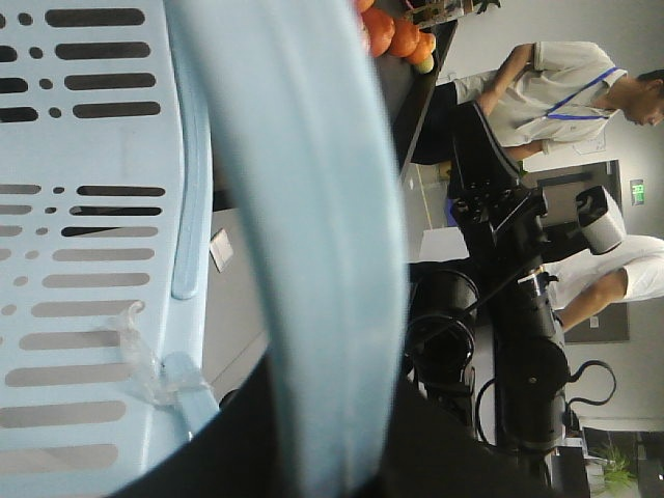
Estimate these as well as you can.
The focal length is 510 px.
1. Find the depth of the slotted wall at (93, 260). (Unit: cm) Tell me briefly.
Around 26.8 centimetres.
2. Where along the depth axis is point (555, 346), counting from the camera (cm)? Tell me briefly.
Depth: 37.4 centimetres.
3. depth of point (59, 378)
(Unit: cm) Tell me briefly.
About 22.5 centimetres from the camera.
